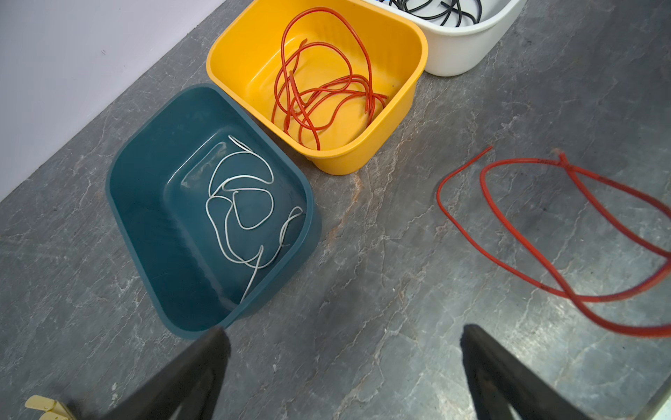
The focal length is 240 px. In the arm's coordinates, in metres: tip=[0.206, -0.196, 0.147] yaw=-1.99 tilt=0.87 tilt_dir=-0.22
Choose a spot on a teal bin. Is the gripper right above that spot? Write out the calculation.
Teal bin: at (161, 169)
Going straight down, the gripper lands at: (371, 322)
Gap right in the image ≈ -0.261 m
Gap up in the image ≈ 0.170 m
Image right, in the arm's axes = (cos(yaw), sin(yaw)) = (cos(-1.99), sin(-1.99)) = (-0.407, -0.913)
Image up, in the arm's axes = (-sin(yaw), cos(yaw)) = (0.913, -0.407)
Move = gap right × image right + gap up × image up = -0.261 × (-0.407, -0.913) + 0.170 × (0.913, -0.407) = (0.261, 0.169) m
Goal = tip + move = (0.206, -0.196) + (0.261, 0.169) = (0.467, -0.027) m
Length of the move = √(0.261² + 0.169²) = 0.311 m
Lined up (within 0.02 m)? 0.311 ≥ 0.02, so no
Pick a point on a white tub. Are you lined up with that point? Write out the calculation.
White tub: at (460, 46)
Going straight down, the gripper lands at: (371, 322)
Gap right in the image ≈ 0.105 m
Gap up in the image ≈ 0.233 m
Image right, in the arm's axes = (cos(yaw), sin(yaw)) = (cos(-1.99), sin(-1.99)) = (-0.407, -0.913)
Image up, in the arm's axes = (-sin(yaw), cos(yaw)) = (0.913, -0.407)
Move = gap right × image right + gap up × image up = 0.105 × (-0.407, -0.913) + 0.233 × (0.913, -0.407) = (0.170, -0.191) m
Goal = tip + move = (0.206, -0.196) + (0.170, -0.191) = (0.376, -0.387) m
Length of the move = √(0.170² + (-0.191)²) = 0.256 m
Lined up (within 0.02 m)? 0.256 ≥ 0.02, so no
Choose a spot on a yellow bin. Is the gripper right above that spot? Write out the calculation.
Yellow bin: at (243, 58)
Going straight down, the gripper lands at: (371, 322)
Gap right in the image ≈ -0.152 m
Gap up in the image ≈ 0.307 m
Image right, in the arm's axes = (cos(yaw), sin(yaw)) = (cos(-1.99), sin(-1.99)) = (-0.407, -0.913)
Image up, in the arm's axes = (-sin(yaw), cos(yaw)) = (0.913, -0.407)
Move = gap right × image right + gap up × image up = -0.152 × (-0.407, -0.913) + 0.307 × (0.913, -0.407) = (0.342, 0.014) m
Goal = tip + move = (0.206, -0.196) + (0.342, 0.014) = (0.548, -0.182) m
Length of the move = √(0.342² + 0.014²) = 0.342 m
Lined up (within 0.02 m)? 0.342 ≥ 0.02, so no
